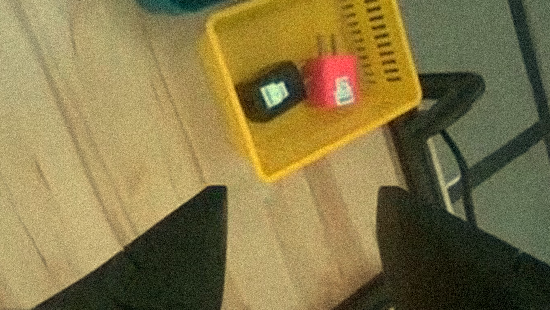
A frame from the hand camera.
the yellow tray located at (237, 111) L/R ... left
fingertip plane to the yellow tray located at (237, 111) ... 21.6 centimeters
